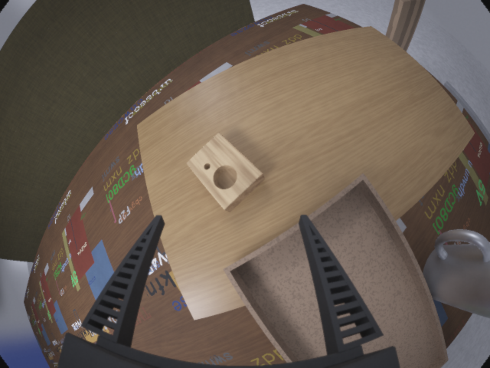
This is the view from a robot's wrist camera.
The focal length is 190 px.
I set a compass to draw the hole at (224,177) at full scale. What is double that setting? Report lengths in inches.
1.0
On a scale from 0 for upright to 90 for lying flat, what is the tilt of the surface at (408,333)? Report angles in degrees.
90
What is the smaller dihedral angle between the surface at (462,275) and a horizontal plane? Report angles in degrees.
90
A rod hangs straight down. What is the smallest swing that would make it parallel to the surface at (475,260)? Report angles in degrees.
0
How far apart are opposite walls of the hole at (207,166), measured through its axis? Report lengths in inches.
0.3
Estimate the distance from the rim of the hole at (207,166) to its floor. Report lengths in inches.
0.4
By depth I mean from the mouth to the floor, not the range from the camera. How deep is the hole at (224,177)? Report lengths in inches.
0.5
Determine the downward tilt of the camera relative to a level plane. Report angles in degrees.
70
